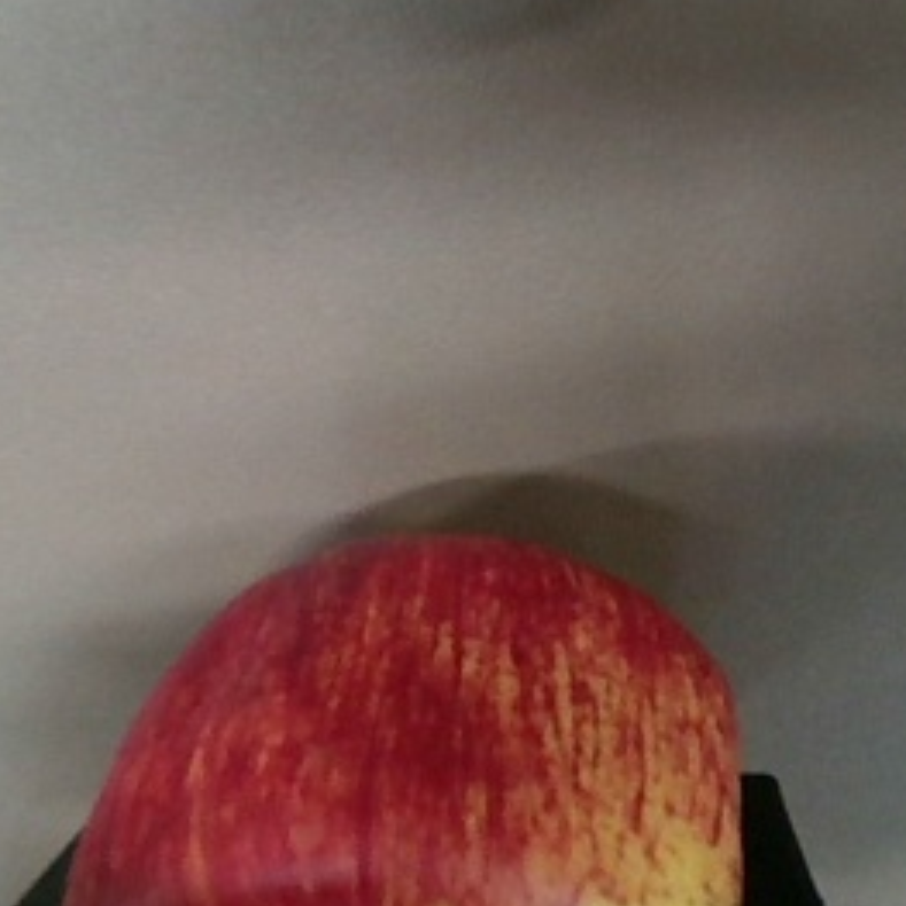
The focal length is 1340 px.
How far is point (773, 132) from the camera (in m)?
0.141
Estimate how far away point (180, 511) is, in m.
0.170
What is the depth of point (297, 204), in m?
0.151
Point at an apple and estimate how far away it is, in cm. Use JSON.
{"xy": [415, 818], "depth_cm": 10.8}
